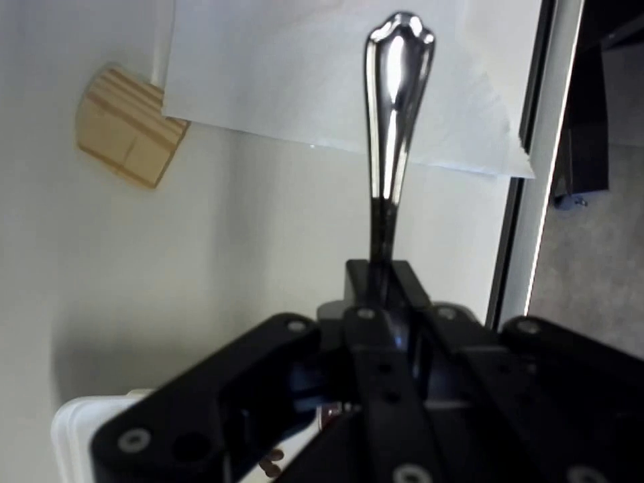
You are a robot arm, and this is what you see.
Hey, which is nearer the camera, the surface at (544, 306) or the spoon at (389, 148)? The spoon at (389, 148)
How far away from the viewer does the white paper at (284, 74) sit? 31.3 cm
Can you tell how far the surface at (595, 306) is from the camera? 116.3 cm
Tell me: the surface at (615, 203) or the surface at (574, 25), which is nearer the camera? The surface at (574, 25)
